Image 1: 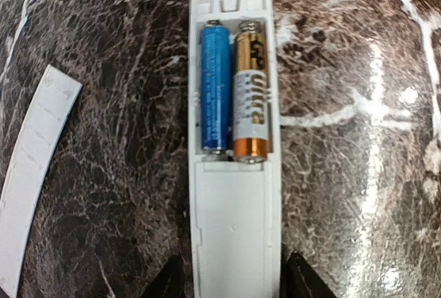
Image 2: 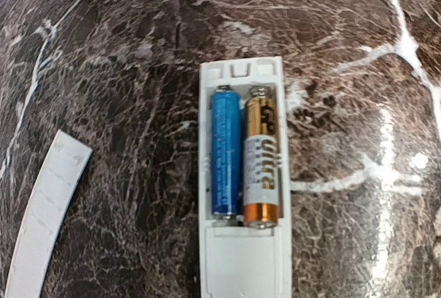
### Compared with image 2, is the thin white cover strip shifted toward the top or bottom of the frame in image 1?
top

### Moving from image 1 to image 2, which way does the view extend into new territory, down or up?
up

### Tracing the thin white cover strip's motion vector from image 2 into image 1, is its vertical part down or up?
up

